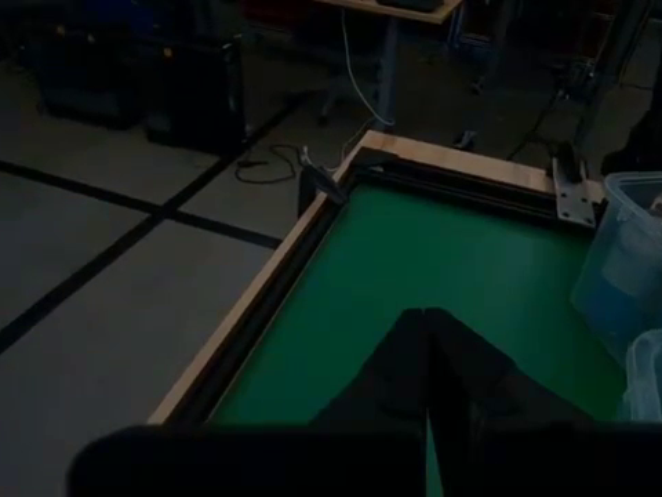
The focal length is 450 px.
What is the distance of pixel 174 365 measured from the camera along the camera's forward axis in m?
1.39

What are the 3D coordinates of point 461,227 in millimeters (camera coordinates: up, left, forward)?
(28, -172, 576)

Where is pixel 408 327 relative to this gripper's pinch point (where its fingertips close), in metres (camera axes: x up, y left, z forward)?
(0.004, 0.005, -0.017)

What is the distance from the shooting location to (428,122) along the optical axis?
2.74 meters

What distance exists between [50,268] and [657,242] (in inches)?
73.20

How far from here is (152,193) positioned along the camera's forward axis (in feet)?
6.88

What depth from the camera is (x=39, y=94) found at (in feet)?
9.27

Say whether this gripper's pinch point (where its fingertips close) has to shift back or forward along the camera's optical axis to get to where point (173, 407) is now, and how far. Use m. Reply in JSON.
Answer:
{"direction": "forward", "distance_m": 0.246}

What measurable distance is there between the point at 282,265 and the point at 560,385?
0.30 meters

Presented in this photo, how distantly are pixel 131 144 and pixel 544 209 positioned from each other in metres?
2.32

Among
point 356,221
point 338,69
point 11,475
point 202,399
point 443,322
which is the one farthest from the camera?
point 338,69

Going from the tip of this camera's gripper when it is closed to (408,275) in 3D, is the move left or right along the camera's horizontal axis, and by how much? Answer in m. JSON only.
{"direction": "right", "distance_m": 0.067}

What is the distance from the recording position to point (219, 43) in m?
2.22

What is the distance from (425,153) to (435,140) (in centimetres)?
193.1

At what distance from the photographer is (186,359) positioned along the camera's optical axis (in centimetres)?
140.5

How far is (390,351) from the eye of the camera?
0.259 feet

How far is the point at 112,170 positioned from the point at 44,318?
0.94 metres

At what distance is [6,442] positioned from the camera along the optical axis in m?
1.21

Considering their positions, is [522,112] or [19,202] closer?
[19,202]

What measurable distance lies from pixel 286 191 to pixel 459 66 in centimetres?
226.4

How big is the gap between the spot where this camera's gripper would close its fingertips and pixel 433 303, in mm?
374

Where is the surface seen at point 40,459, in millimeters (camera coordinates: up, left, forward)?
(-523, 717, 1173)

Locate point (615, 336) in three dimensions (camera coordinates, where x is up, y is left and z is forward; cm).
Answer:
(-8.7, -28.1, 41.1)

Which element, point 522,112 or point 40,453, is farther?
point 522,112

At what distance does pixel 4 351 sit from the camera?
142.0 cm

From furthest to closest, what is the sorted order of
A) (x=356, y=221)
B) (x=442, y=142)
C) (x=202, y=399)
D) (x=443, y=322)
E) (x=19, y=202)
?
(x=442, y=142), (x=19, y=202), (x=356, y=221), (x=202, y=399), (x=443, y=322)
